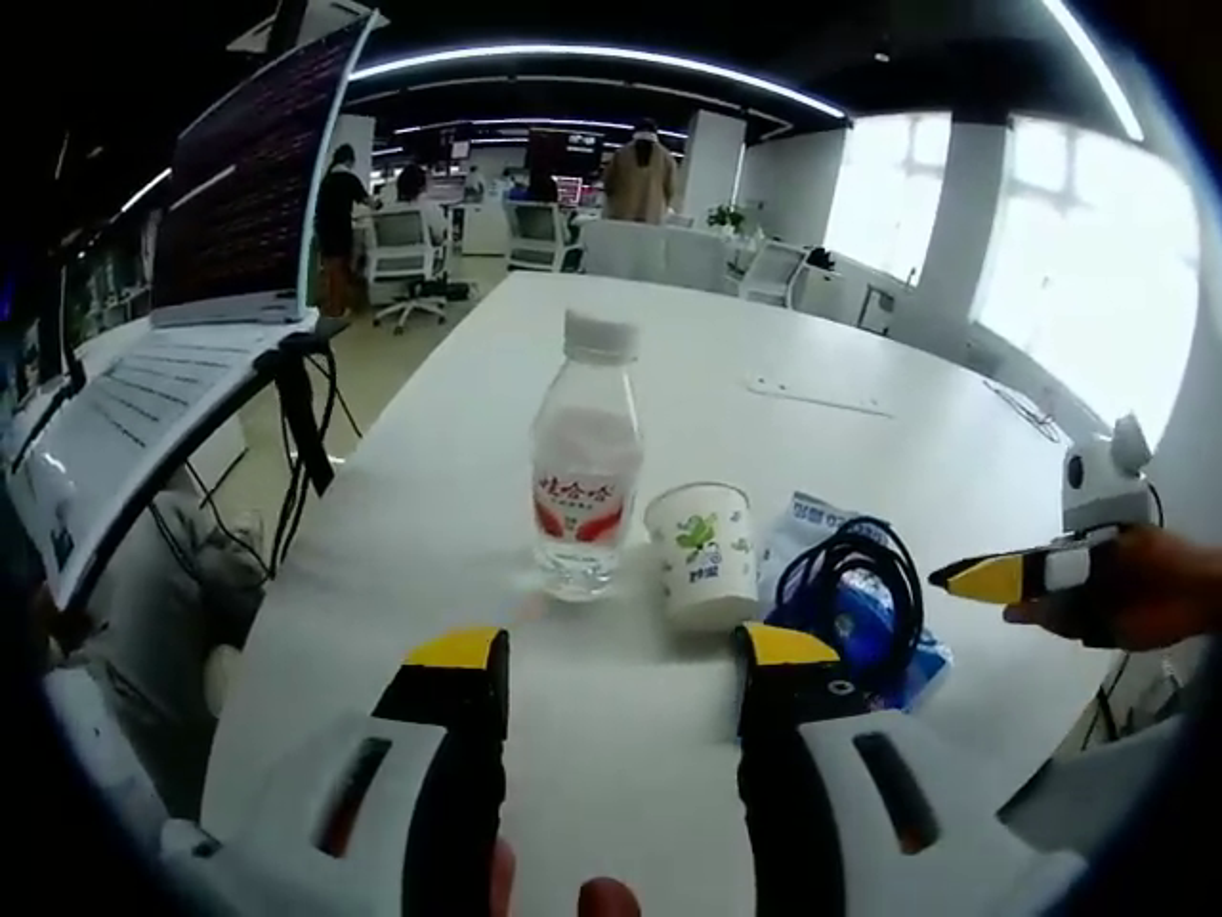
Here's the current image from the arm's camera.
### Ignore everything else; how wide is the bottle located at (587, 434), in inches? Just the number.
1.9

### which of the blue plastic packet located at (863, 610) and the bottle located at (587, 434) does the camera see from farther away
blue plastic packet

